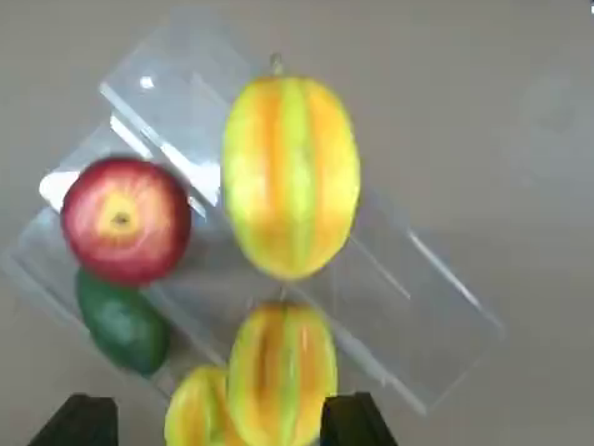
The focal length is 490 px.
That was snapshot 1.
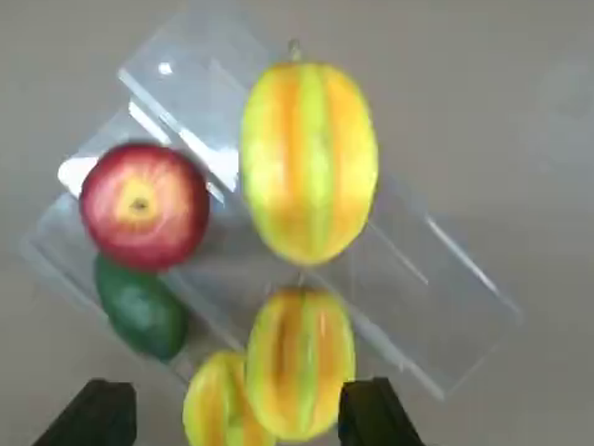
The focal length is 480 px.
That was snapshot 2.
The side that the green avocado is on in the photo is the left.
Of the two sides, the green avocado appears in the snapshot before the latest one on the left.
